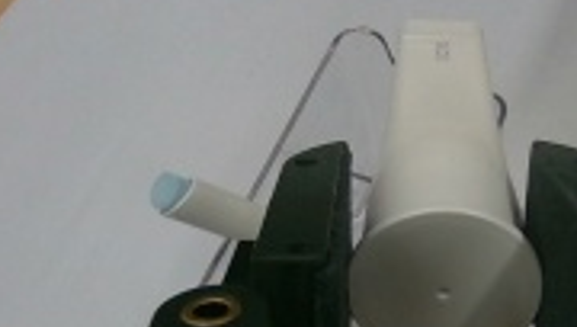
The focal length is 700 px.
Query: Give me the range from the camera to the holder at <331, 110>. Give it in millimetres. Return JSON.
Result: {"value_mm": 244}
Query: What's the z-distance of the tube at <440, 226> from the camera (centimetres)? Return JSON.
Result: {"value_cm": 9.1}
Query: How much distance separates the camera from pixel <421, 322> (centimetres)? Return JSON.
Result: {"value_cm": 9.8}
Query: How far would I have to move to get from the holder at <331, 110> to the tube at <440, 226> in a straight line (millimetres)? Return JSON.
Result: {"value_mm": 155}
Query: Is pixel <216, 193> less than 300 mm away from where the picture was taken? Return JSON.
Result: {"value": true}
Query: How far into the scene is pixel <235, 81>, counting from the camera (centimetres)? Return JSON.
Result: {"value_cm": 37.1}
